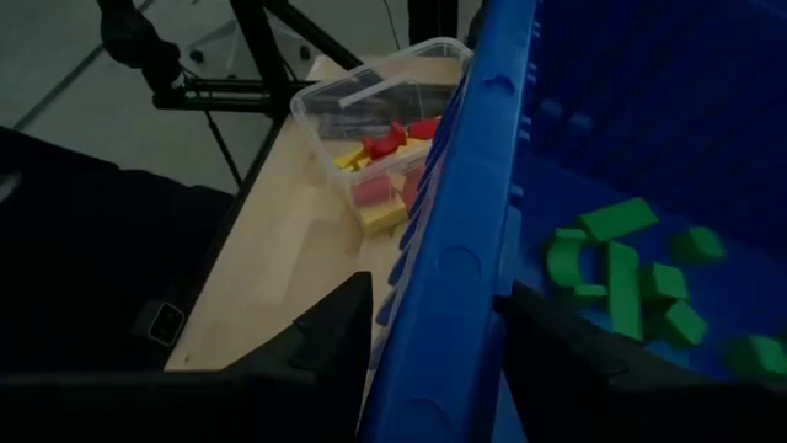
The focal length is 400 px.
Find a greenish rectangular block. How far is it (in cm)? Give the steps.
Position in the image: (621, 219)
Opposite edges: (613, 205), (623, 235)
Apparent size = √((623 - 613)² + (235 - 205)²) = 32 px
Real size ≈ 1.8 cm
Depth = focal length × real size / apparent size = 400 × 1.8 / 32 = 22.5 cm
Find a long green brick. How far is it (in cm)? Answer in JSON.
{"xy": [621, 259], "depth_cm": 21.6}
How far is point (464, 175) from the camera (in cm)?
9.6
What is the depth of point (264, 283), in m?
0.535
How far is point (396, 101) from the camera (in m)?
0.600
